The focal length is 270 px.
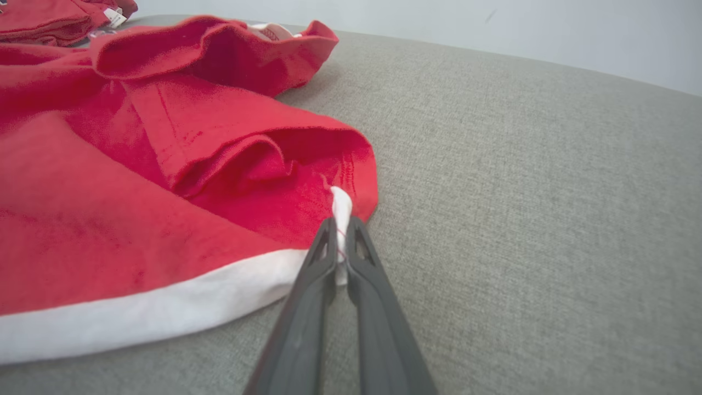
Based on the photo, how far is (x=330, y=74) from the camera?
206mm

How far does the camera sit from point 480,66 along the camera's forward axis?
0.707 feet

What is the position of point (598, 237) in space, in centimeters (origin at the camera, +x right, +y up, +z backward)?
(10.4, -0.8, -11.0)

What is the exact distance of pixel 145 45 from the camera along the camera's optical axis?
121 mm

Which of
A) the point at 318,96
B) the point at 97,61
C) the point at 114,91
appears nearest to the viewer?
the point at 97,61

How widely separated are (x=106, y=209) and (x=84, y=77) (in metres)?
0.09

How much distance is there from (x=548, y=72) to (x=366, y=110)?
0.16 metres

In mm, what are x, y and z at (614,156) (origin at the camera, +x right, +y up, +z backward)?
(143, 34, -140)

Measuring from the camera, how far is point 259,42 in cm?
14.3

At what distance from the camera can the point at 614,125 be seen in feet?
0.52

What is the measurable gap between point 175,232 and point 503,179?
14.7cm

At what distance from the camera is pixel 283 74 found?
6.64 inches

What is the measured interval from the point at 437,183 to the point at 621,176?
95 millimetres

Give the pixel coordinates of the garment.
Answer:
(110, 208)

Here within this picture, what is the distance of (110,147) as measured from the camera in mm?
126

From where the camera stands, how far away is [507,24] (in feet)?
1.21

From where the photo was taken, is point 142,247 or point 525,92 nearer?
point 142,247
